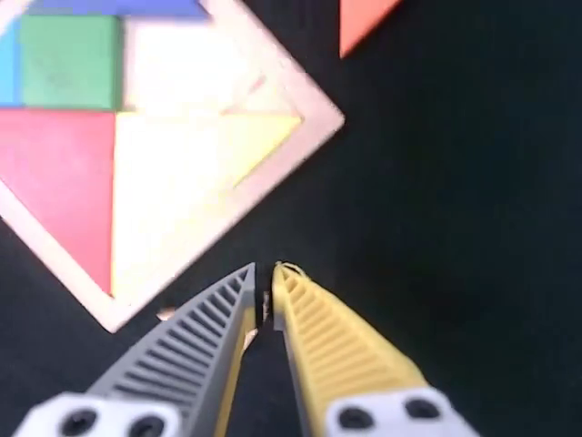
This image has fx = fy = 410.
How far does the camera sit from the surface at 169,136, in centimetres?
16.0 centimetres
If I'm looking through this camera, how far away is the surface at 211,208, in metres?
0.159 metres
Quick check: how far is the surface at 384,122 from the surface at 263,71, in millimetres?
50 millimetres
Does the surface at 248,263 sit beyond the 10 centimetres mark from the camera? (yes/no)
yes
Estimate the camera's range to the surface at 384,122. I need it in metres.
0.158 metres
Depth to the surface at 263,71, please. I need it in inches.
6.2 inches
